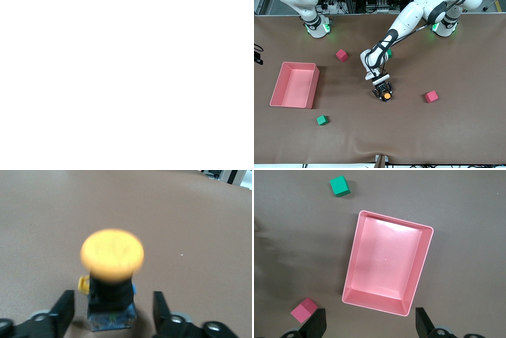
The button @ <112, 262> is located 0.07 meters from the end effector's fingertips.
